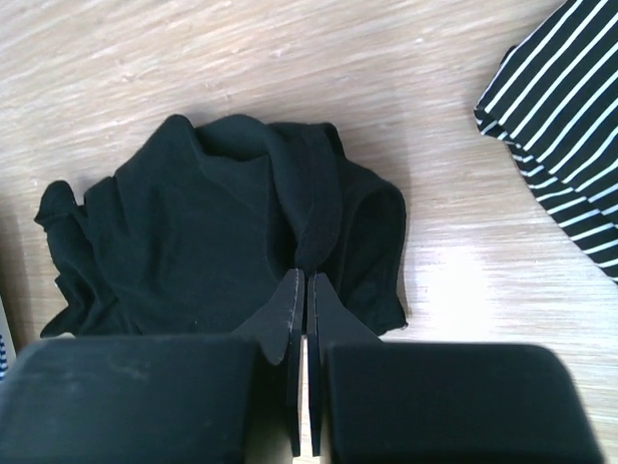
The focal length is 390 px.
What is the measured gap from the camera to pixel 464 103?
0.244 metres

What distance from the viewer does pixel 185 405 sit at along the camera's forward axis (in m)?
0.031

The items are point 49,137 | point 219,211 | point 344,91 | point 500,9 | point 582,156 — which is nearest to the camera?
point 582,156

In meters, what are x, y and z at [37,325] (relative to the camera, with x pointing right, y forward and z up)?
(-0.345, 0.498, -0.118)

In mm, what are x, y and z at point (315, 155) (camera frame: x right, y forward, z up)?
(4, 268, 52)

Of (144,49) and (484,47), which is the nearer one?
(484,47)

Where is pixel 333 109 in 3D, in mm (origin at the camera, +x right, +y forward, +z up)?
(17, 281, 88)

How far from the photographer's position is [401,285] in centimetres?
28.5

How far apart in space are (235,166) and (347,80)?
104 millimetres

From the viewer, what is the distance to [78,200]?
1.373 ft

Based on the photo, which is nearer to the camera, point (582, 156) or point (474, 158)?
point (582, 156)

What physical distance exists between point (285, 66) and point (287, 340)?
0.255m

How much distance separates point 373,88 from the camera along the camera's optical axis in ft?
0.873

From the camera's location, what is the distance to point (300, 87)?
0.944ft

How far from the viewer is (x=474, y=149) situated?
0.247m

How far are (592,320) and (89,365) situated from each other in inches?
11.17

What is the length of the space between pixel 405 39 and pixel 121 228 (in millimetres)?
296

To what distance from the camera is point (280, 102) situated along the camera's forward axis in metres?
0.297

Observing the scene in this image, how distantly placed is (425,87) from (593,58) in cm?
9.0

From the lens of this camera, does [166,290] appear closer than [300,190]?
No

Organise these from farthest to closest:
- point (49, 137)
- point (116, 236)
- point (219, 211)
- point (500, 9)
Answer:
point (49, 137) > point (116, 236) > point (219, 211) > point (500, 9)

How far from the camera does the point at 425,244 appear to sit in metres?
0.272

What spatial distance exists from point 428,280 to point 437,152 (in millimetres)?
88
